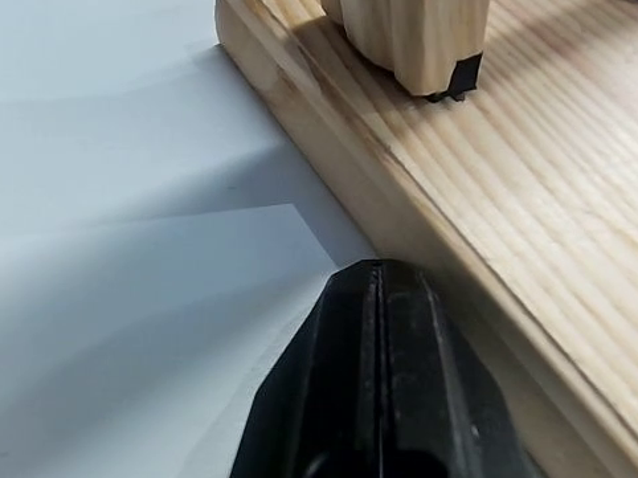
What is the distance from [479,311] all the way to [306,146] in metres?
0.067

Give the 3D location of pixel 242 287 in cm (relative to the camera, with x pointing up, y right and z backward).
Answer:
(-1.2, -1.8, -9.8)

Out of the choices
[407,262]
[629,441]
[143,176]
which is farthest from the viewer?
[143,176]

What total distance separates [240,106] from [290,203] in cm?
3.9

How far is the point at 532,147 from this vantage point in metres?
0.090

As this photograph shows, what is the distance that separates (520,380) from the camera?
0.071 meters

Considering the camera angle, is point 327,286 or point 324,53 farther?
point 324,53

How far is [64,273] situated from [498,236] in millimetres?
95

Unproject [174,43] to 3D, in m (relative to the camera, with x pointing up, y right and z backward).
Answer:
(0.062, -0.045, -0.135)

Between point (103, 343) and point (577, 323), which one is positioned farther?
point (103, 343)

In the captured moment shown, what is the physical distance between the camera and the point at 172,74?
0.131 m

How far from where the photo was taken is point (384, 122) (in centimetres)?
9.0

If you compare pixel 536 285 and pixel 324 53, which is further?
pixel 324 53

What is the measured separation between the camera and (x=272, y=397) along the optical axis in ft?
0.200

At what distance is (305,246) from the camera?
0.346 feet

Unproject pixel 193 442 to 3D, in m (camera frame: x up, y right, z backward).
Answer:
(-0.040, -0.024, -0.081)

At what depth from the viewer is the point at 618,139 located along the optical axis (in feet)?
0.308

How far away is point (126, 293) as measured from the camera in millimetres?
96

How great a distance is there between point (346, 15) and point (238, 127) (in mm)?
45

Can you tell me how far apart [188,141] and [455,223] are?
0.265ft

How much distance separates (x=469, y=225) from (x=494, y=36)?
0.069 meters

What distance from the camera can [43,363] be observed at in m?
0.088

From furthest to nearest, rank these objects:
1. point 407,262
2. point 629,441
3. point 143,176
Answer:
point 143,176, point 407,262, point 629,441
